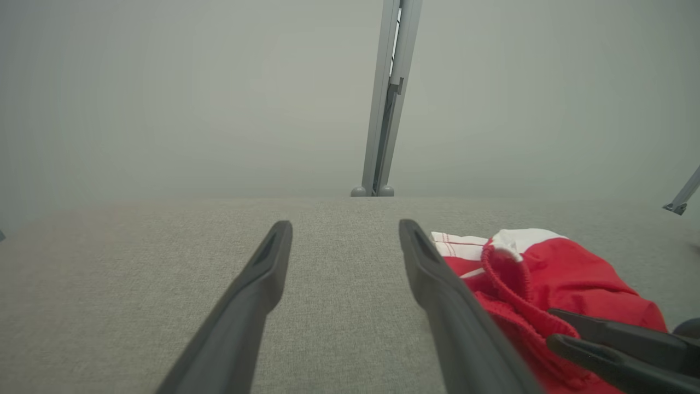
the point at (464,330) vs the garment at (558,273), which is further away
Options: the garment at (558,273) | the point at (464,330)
the garment at (558,273)
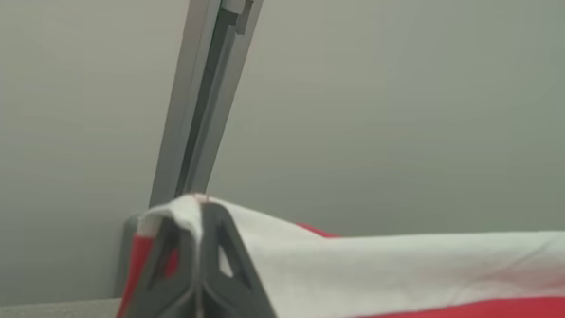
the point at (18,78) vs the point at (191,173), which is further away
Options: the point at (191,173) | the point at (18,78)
the point at (191,173)
